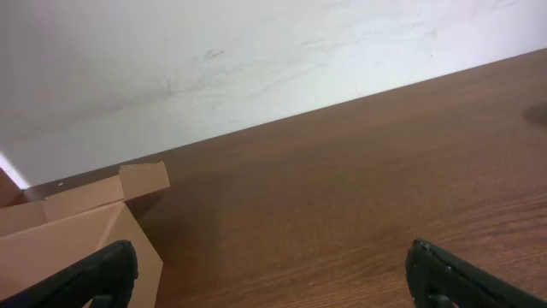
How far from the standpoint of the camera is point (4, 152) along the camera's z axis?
60.2 centimetres

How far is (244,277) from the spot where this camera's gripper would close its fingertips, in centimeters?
22.5

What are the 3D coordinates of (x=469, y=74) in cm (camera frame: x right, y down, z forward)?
(42.5, -17.7, 60.0)

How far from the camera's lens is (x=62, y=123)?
1.920 feet

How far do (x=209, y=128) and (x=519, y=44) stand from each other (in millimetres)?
717

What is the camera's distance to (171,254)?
1.152 feet

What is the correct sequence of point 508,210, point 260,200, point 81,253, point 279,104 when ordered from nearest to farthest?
point 508,210 < point 81,253 < point 260,200 < point 279,104

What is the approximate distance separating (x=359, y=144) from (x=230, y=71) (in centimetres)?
29.9

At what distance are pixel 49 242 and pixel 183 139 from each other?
1.170 feet

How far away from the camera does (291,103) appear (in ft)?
2.027

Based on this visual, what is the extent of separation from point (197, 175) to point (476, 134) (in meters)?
0.456

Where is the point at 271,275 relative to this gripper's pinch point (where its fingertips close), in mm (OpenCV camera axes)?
(-3, 93, 194)

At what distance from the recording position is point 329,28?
555 mm

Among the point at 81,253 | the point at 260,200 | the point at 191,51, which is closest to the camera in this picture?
the point at 81,253

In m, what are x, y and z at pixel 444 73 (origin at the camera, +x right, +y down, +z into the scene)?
(0.386, -0.186, 0.625)

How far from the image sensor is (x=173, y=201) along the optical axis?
451mm

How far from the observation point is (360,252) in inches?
11.32

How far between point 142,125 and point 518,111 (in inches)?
27.48

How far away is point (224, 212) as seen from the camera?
1.301ft

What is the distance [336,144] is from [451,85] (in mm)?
306

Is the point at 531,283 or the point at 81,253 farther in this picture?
the point at 81,253

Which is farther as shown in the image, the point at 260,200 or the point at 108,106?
the point at 108,106

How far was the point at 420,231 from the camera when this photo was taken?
0.293 metres

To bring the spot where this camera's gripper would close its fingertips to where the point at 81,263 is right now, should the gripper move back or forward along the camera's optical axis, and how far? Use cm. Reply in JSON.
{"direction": "back", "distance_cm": 2.2}

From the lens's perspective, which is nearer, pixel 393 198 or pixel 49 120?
pixel 393 198

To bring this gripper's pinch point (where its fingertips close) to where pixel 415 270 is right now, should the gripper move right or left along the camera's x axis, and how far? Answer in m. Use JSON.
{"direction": "right", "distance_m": 0.047}

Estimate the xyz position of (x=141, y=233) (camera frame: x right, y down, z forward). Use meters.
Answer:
(-0.150, 0.088, 0.310)
